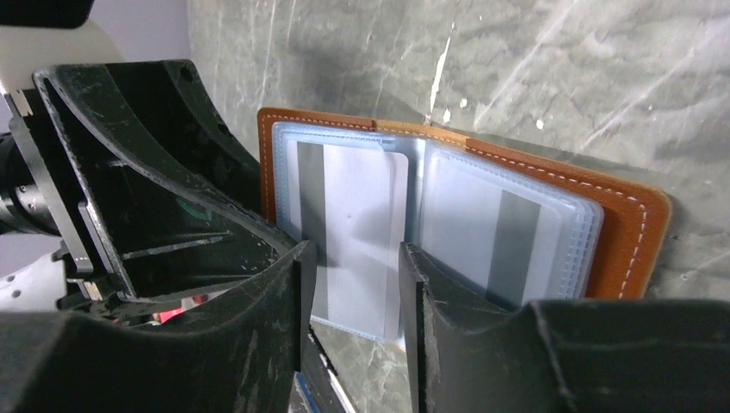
The brown cover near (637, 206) lies roughly 0.10 m from the fingertips.
